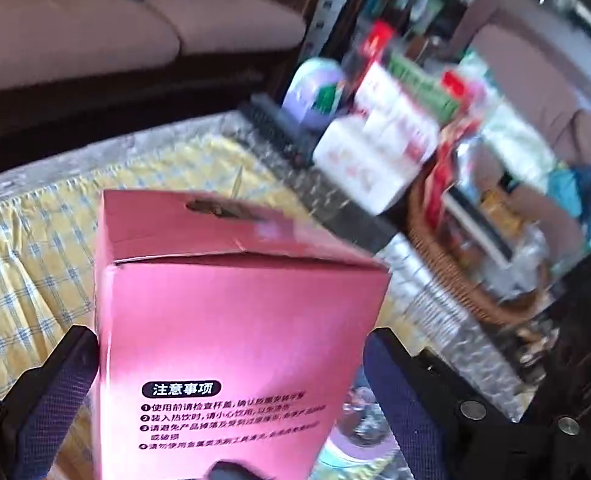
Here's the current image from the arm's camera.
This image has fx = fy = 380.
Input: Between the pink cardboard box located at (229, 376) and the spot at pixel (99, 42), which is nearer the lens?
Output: The pink cardboard box located at (229, 376)
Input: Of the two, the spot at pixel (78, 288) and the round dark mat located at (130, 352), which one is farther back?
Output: No round dark mat in this image
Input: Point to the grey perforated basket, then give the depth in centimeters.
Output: Not in the image
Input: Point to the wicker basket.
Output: (469, 288)
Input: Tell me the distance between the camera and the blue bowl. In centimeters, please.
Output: Not in view
